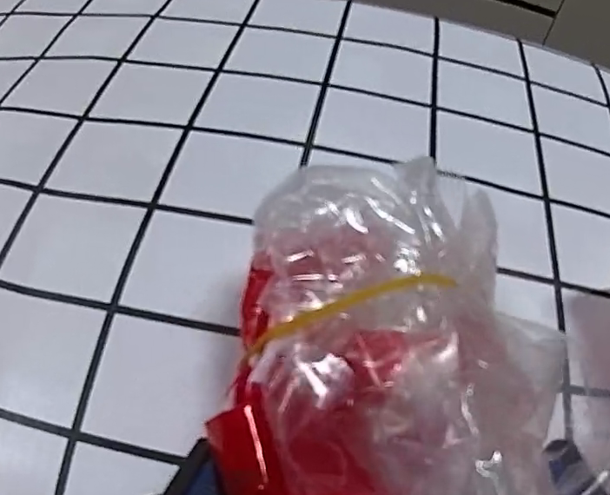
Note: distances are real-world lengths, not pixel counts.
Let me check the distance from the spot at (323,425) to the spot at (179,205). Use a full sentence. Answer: The direct distance between the spot at (323,425) and the spot at (179,205) works out to 97 mm.
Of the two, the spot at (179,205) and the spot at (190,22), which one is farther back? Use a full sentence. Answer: Of the spot at (179,205) and the spot at (190,22), the camera is farther from the spot at (190,22).
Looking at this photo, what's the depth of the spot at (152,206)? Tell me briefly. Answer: The spot at (152,206) sits 166 mm from the camera.
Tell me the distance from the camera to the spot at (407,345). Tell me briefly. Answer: The depth of the spot at (407,345) is 94 mm.
